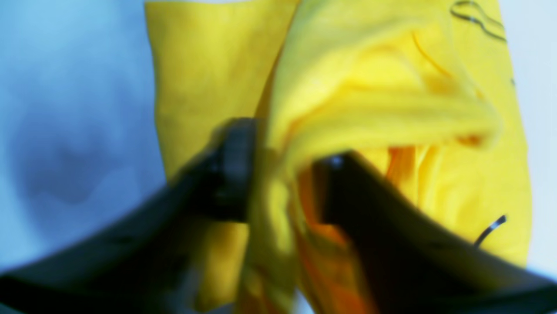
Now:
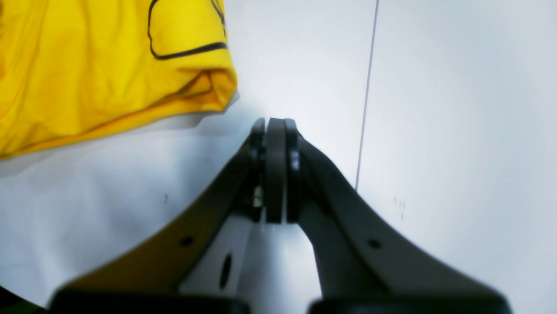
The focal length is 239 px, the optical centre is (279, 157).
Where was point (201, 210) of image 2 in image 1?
on the gripper
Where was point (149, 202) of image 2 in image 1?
out of view
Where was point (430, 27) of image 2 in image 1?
out of view
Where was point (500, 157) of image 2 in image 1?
out of view
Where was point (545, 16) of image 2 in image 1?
out of view
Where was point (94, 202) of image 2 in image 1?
out of view
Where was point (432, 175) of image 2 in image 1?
out of view
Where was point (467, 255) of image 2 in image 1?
out of view
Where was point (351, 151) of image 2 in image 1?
out of view
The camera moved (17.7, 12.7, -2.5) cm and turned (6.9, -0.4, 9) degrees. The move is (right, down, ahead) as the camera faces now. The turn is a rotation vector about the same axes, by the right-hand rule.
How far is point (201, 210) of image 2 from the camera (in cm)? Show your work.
In image 1: it moves with the camera, so can't triangulate
Estimated depth ≈ 6.8 cm
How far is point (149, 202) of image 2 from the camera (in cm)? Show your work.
In image 1: out of view, so can't triangulate
Estimated depth ≈ 18.4 cm
